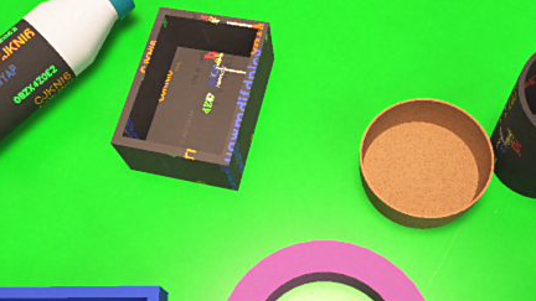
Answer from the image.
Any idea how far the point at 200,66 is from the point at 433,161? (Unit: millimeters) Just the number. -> 156
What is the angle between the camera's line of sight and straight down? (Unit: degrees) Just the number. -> 25
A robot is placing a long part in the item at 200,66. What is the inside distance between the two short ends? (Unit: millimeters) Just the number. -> 82
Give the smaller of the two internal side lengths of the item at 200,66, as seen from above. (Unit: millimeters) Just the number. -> 58
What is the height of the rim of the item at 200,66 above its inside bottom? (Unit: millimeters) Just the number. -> 33
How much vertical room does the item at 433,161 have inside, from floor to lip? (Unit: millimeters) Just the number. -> 23
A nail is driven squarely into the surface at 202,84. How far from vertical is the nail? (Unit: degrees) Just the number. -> 0
